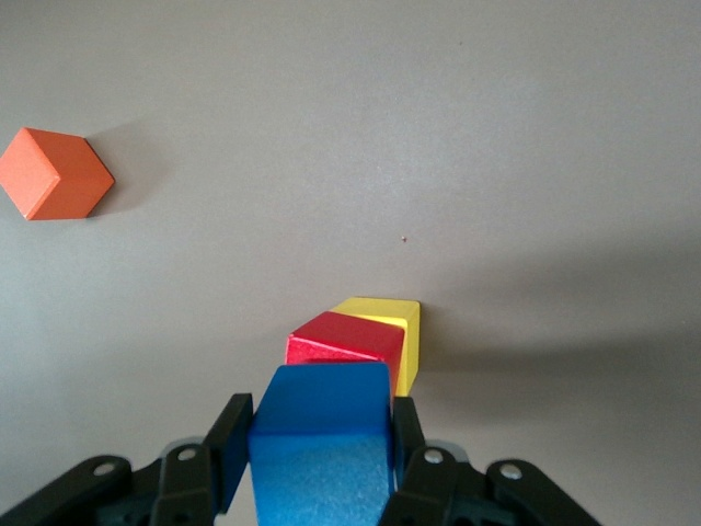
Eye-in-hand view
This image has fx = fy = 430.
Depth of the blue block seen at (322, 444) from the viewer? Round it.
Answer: 14 cm.
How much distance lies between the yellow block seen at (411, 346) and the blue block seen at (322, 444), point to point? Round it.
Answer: 13 cm.
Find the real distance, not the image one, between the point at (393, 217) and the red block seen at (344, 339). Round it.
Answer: 11 cm.
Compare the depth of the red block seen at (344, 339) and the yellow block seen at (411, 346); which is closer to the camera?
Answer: The red block.
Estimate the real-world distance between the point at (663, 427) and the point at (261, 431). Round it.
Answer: 24 cm.
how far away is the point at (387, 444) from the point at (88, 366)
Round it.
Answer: 36 cm.
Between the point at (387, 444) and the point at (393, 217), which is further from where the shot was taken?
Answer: The point at (393, 217).
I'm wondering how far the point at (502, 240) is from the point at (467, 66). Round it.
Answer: 11 cm.
